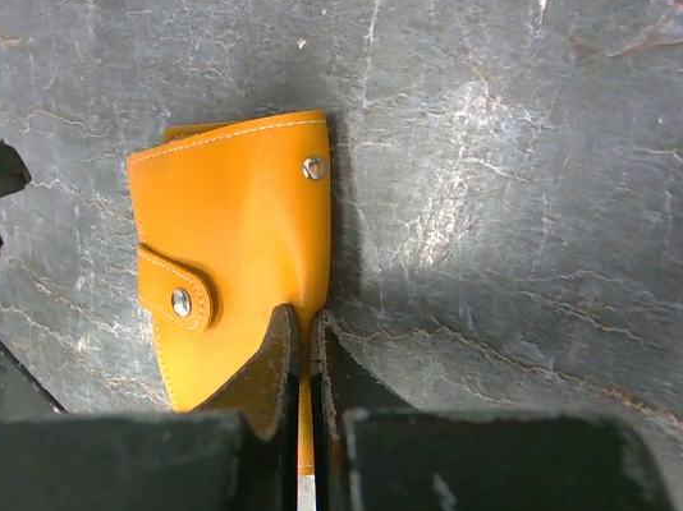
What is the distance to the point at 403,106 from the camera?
0.134m

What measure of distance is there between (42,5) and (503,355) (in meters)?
0.236

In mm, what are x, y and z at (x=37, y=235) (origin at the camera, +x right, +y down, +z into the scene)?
(-159, -10, 252)

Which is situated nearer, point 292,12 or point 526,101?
point 526,101

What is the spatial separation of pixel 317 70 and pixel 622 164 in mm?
83

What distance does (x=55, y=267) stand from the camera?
0.248 metres

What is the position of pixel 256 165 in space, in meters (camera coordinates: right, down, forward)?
(-0.024, -0.026, 0.142)

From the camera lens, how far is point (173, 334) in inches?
6.84

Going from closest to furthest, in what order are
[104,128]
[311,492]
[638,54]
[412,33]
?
[311,492] → [638,54] → [412,33] → [104,128]

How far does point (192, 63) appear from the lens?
172 mm

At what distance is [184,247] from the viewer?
6.43 inches

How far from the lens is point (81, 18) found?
0.660ft

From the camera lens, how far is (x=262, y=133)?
0.139 meters

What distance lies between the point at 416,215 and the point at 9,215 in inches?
9.47

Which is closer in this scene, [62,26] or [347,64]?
[347,64]

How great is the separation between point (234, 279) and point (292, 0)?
85 mm

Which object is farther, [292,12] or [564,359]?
[292,12]

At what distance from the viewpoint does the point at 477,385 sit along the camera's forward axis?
0.448 feet

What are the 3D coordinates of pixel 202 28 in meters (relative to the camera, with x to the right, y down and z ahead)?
(-0.047, -0.077, 0.167)

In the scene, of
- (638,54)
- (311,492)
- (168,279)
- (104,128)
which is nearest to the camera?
(311,492)

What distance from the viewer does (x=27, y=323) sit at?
0.277 metres

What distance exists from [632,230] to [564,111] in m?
0.030

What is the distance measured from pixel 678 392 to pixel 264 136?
0.384 ft
